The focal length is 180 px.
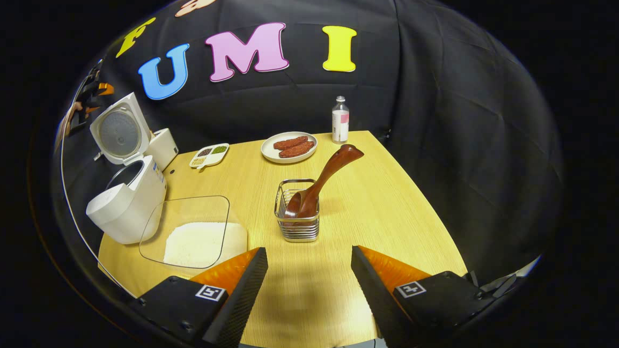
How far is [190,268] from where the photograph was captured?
0.167 meters

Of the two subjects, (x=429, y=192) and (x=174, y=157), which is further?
(x=429, y=192)

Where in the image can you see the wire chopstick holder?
[297, 217]

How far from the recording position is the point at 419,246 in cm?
27.1

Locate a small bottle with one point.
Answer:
(339, 121)

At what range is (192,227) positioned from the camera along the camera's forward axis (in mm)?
329

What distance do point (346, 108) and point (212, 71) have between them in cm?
63.2

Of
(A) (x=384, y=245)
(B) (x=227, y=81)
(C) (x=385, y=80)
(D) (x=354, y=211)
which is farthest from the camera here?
(C) (x=385, y=80)

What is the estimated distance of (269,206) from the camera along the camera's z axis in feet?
1.347

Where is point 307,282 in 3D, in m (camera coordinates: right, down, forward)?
(-0.002, 0.215, 0.242)

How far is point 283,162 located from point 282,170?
1.50 inches

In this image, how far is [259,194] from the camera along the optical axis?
44.7 centimetres

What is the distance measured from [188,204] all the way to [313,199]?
0.278 m

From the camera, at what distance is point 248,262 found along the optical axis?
0.108m

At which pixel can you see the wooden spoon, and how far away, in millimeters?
(338, 160), 255 millimeters

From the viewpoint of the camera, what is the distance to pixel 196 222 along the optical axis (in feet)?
1.116

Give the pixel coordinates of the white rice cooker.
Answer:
(127, 203)

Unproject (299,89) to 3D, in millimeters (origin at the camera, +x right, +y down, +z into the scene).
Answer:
(-47, -444, 709)

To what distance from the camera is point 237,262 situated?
0.105 meters

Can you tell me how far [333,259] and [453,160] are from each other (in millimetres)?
775

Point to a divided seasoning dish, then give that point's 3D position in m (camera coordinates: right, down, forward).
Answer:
(208, 154), at (-0.424, -0.093, 0.628)

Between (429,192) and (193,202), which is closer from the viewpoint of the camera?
(193,202)
